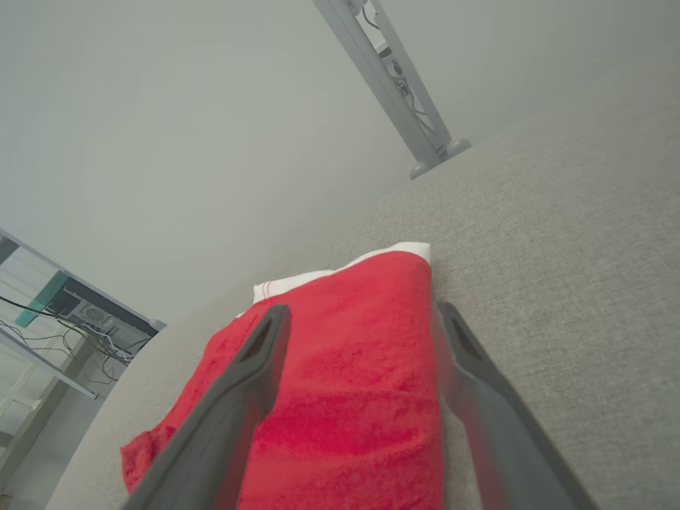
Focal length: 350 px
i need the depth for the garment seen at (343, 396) 14.0 centimeters
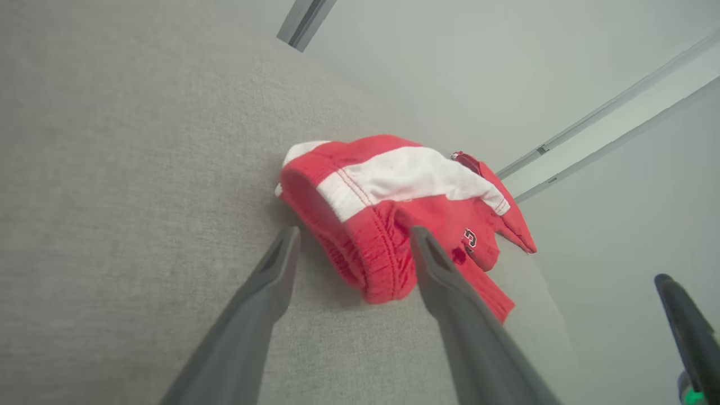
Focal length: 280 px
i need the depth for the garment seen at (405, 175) 14.8 centimeters
